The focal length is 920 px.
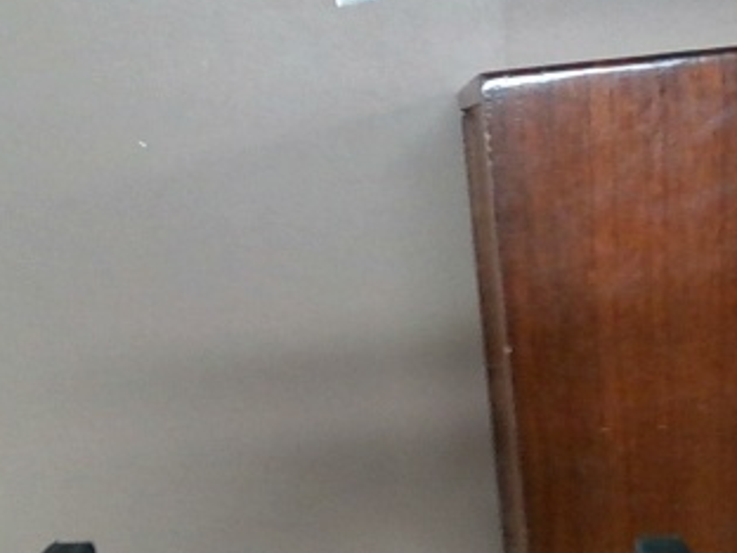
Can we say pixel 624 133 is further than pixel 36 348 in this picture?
No

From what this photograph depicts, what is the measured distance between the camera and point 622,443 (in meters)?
0.38

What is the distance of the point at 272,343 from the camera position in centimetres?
59.5

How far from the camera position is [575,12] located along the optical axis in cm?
55.4

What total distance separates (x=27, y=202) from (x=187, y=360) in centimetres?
14.3

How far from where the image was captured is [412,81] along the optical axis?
0.56m

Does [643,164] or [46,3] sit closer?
[643,164]

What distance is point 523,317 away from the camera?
37.3cm

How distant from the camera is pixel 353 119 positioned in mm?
570

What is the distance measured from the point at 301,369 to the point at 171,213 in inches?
5.10

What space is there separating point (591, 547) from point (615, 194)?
149 mm

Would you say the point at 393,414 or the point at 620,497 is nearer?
the point at 620,497

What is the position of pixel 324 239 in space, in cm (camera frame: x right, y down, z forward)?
(-2.7, -2.4, 58.3)

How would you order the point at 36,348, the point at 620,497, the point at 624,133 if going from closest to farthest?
1. the point at 624,133
2. the point at 620,497
3. the point at 36,348

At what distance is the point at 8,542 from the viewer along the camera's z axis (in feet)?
2.05

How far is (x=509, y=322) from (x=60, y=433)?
0.36 meters

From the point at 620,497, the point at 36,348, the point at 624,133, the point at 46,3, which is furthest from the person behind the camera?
the point at 36,348

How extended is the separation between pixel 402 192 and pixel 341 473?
18.9 cm

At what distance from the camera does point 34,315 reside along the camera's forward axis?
599mm

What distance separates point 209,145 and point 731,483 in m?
0.36

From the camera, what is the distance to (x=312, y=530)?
0.61 metres

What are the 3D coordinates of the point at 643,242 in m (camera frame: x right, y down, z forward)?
(0.111, -0.014, 0.366)

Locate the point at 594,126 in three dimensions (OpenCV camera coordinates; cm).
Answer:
(9.0, -6.0, 36.0)
